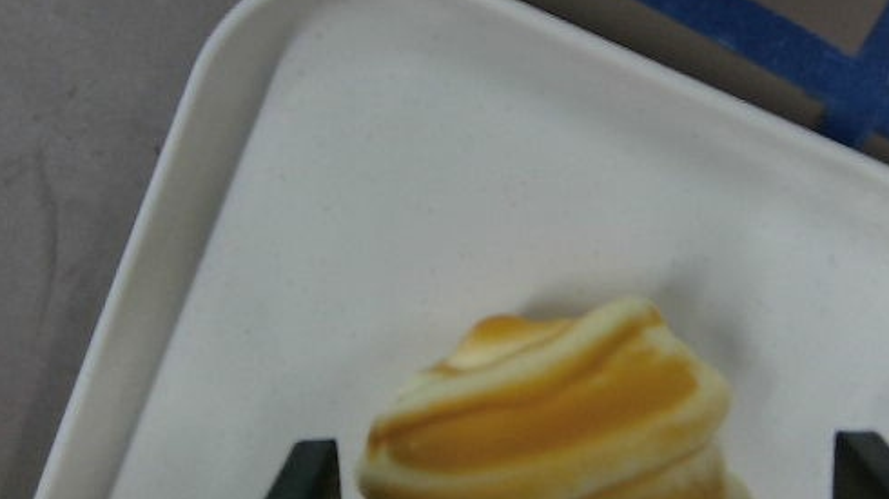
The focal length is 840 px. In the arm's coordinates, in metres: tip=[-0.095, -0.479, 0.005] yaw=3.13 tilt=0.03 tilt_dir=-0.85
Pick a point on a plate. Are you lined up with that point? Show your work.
Plate: pixel (403, 156)
Going straight down, the gripper lands at: (581, 456)
Error right in the picture ≈ -0.033 m
Error up in the picture ≈ 0.057 m
Picture right, in the arm's axes = (cos(yaw), sin(yaw)) = (cos(3.13), sin(3.13)) = (-1.000, 0.012)
Picture up, in the arm's axes = (-sin(yaw), cos(yaw)) = (-0.012, -1.000)
Move = error right × picture right + error up × picture up = -0.033 × (-1.000, 0.012) + 0.057 × (-0.012, -1.000) = (0.032, -0.057) m
New position = tip + move = (-0.095, -0.479) + (0.032, -0.057) = (-0.063, -0.536) m
Distance to move = √(0.032² + (-0.057)²) = 0.065 m
Lined up (within 0.02 m)? 0.065 ≥ 0.02, so no
